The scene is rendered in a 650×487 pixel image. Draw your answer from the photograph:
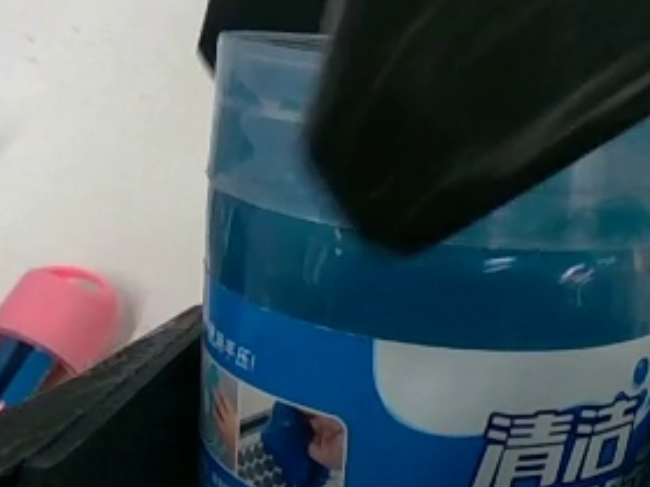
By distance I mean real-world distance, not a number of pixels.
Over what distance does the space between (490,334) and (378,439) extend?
0.017m

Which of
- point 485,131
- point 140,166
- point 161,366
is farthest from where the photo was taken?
point 140,166

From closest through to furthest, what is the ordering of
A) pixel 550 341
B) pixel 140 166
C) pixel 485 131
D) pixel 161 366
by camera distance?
pixel 485 131
pixel 550 341
pixel 161 366
pixel 140 166

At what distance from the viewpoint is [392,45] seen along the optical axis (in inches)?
2.69

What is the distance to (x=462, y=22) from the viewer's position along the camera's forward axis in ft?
0.221

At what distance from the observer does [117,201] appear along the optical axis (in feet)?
1.454

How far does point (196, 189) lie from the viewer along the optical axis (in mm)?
447

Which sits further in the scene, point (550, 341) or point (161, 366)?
point (161, 366)

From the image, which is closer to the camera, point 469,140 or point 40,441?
point 469,140

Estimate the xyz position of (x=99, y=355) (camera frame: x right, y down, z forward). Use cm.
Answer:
(-8.9, 4.5, 38.7)

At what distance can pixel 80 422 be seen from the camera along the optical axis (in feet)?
0.333

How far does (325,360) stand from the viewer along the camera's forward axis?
101mm

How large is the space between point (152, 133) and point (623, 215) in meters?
0.391

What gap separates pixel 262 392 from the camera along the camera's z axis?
10.7 centimetres

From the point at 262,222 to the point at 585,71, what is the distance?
0.151ft

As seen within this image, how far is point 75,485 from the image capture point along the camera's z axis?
0.318ft

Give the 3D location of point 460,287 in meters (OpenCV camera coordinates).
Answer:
(0.014, 0.004, 0.092)

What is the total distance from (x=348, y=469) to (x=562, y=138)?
1.89 inches

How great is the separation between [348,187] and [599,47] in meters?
0.022

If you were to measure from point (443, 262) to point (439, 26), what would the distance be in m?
0.031

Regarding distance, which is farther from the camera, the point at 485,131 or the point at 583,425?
the point at 583,425

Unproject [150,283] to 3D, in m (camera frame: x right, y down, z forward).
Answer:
(-0.075, 0.017, 0.421)

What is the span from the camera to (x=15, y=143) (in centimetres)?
45.9
